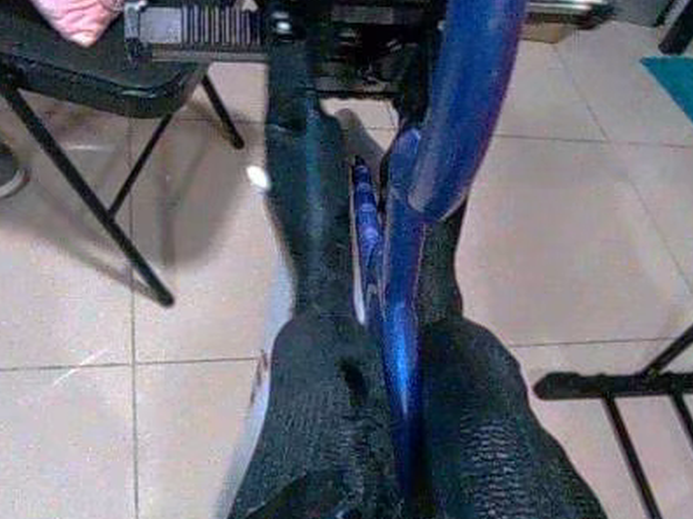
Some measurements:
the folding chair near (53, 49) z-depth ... 86.0 centimetres.
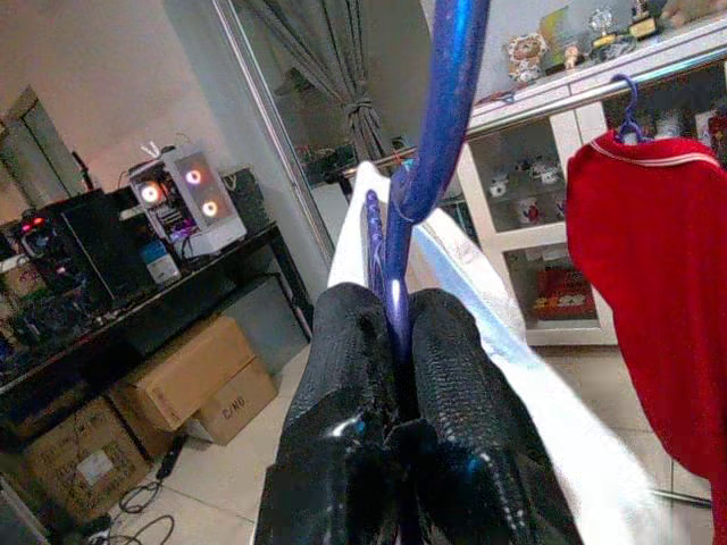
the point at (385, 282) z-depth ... 8.6 centimetres.
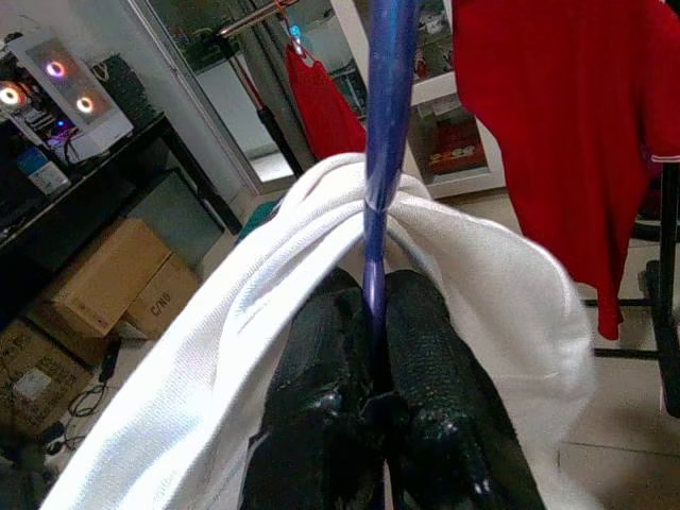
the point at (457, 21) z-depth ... 72.2 centimetres.
